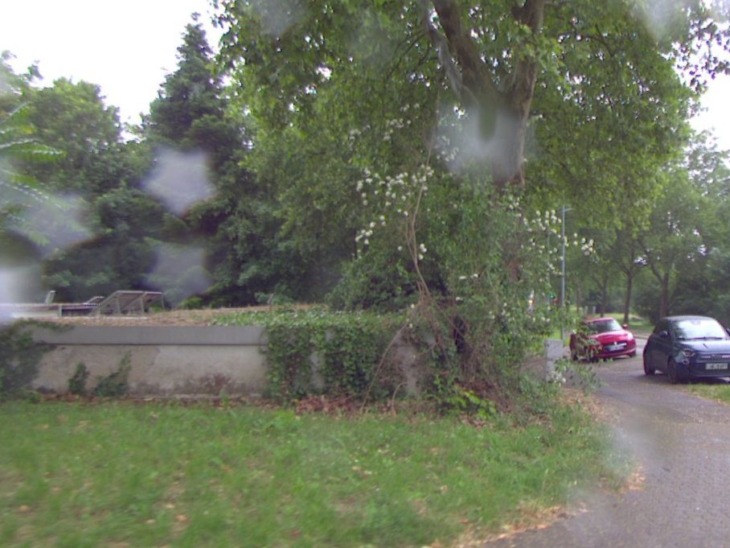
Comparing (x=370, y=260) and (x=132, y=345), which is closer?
(x=132, y=345)

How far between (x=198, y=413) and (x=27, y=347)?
122 inches

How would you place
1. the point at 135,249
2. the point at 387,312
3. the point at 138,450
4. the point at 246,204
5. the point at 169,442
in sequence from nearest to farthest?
the point at 138,450 < the point at 169,442 < the point at 387,312 < the point at 246,204 < the point at 135,249

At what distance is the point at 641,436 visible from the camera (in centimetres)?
929

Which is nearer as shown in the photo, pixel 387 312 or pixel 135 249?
pixel 387 312

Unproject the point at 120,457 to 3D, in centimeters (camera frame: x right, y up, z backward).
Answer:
(-191, -140, -644)

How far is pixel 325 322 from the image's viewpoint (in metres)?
9.81

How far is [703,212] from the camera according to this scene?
66783 mm

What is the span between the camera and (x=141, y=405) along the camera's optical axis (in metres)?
9.09

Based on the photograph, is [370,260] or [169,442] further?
[370,260]

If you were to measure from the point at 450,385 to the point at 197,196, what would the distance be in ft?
103

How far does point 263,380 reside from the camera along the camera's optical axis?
9938 mm

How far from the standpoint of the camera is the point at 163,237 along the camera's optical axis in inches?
1577

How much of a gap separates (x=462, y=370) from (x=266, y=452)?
3.57 metres

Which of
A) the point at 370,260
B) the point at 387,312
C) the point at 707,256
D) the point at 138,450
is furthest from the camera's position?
the point at 707,256

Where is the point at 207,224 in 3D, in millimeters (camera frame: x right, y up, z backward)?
(-7361, 2247, -39190)

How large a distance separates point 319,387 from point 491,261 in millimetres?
3256

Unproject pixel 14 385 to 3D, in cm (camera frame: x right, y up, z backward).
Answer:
(-424, -132, -1017)

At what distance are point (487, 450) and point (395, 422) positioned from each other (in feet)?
3.89

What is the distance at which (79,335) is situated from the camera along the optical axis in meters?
10.1

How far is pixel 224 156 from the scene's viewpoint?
128 feet

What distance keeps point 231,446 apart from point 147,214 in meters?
34.5

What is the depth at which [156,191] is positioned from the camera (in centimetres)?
4415
